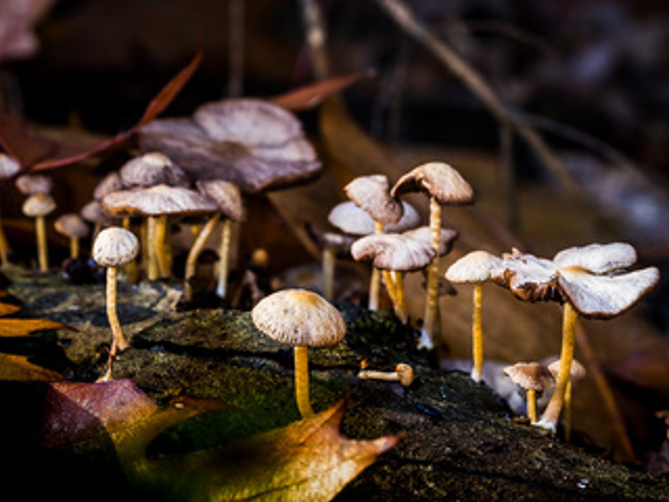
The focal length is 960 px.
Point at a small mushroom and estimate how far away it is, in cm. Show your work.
Pixel: (437, 197)
Edge pixels: (431, 346), (435, 164)
Span in the image = sqrt((435 - 431)^2 + (346 - 164)^2) = 182 px
True span: about 4.0 cm
Distance = focal length * true span / span in the image = 960 * 4.0 / 182 = 21.1 cm
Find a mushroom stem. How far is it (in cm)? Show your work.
Pixel: (433, 279)
Edge pixels: (429, 346), (435, 201)
Span in the image = sqrt((435 - 429)^2 + (346 - 201)^2) = 145 px
True span: about 3.7 cm
Distance = focal length * true span / span in the image = 960 * 3.7 / 145 = 24.5 cm
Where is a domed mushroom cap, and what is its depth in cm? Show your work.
Pixel: (157, 201)
Edge pixels: (103, 201), (218, 206)
Span in the image = sqrt((218 - 103)^2 + (206 - 201)^2) = 115 px
True span: about 2.6 cm
Distance = focal length * true span / span in the image = 960 * 2.6 / 115 = 21.7 cm
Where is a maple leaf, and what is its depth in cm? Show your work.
Pixel: (220, 471)
Edge pixels: (49, 417), (345, 484)
Span in the image = sqrt((345 - 49)^2 + (484 - 417)^2) = 303 px
True span: about 5.3 cm
Distance = focal length * true span / span in the image = 960 * 5.3 / 303 = 16.8 cm
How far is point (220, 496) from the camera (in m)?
0.17
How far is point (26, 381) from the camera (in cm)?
18.9
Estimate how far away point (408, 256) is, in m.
0.21
